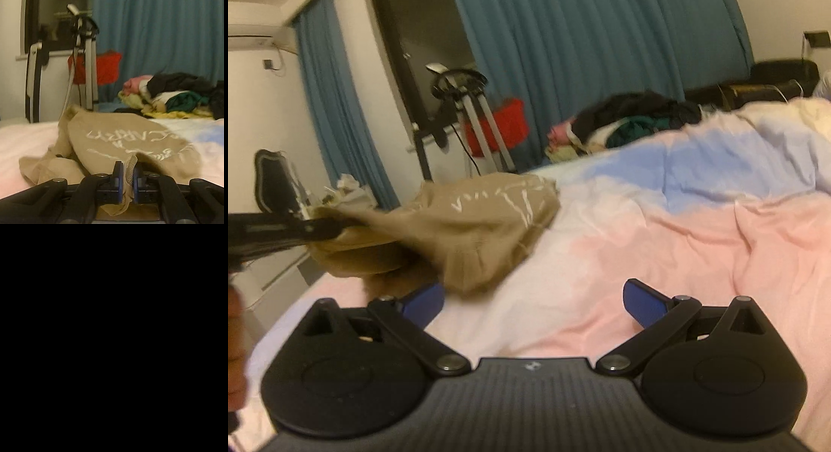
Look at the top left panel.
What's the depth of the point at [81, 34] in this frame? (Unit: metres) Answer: 1.088 m
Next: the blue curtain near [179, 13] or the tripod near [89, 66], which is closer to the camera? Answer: The tripod
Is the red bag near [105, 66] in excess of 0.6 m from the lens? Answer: Yep
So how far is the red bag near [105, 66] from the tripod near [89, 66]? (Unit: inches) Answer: 5.4 in
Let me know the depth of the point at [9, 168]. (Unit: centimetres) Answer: 35.3 cm
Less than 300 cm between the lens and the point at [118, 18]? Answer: Yep
